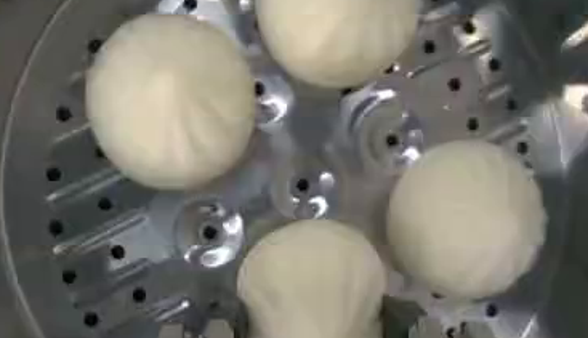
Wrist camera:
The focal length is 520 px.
What depth does the camera see the surface at (519, 13) at? (Unit: cm) Leave out the unit. -> 26.1
What's the length of the vector from the surface at (55, 228) to the surface at (519, 13)? (Unit: cm) Leave out the unit. -> 24.9
The surface at (515, 135) closer than the surface at (492, 266)? Write 1 for yes and 0 for no. -> 0
